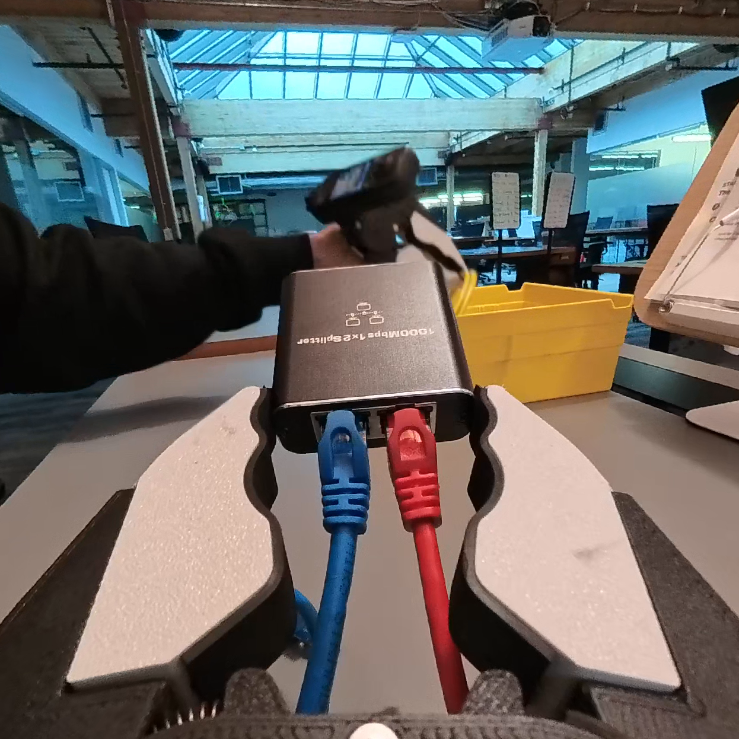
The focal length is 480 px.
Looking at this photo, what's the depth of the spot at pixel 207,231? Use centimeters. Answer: 51.5
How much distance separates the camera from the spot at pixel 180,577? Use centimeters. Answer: 7.0
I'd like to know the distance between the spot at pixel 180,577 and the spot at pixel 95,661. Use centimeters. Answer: 1.5
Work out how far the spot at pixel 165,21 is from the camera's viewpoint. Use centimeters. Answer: 472.5
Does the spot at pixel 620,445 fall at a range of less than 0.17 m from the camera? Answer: no
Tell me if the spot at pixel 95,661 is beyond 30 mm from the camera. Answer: yes
